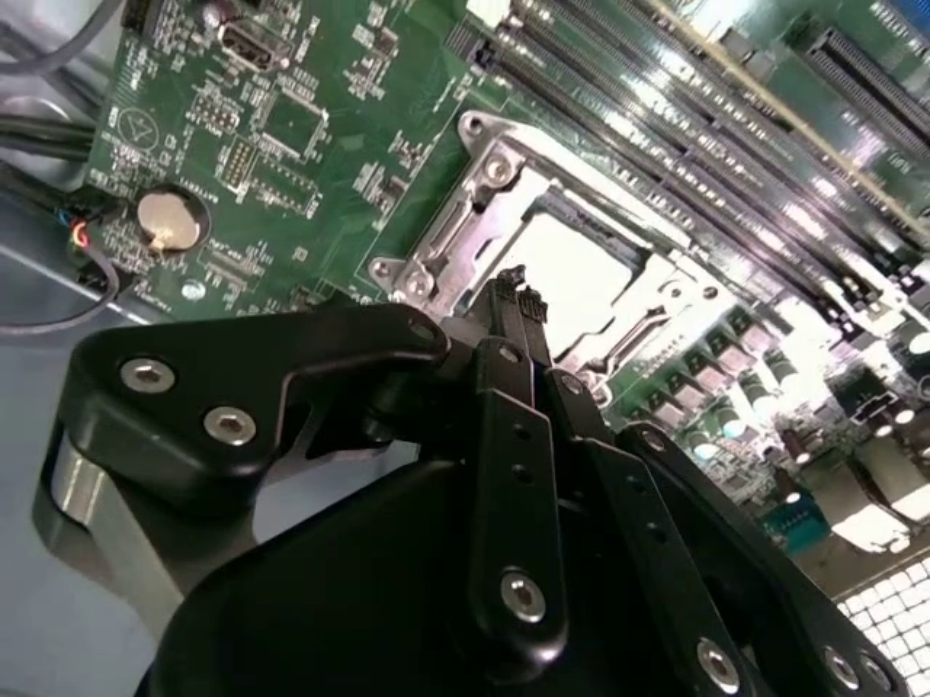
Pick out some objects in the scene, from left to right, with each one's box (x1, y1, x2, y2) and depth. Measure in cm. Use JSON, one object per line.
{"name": "black cable", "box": [0, 247, 121, 337], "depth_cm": 18.8}
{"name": "black cable", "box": [0, 134, 90, 163], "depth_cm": 18.9}
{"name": "black cable", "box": [0, 26, 102, 119], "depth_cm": 18.3}
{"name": "black cable", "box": [0, 113, 94, 142], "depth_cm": 18.6}
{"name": "black cable", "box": [0, 160, 67, 213], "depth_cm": 20.4}
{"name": "green motherboard", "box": [89, 0, 930, 421], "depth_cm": 17.6}

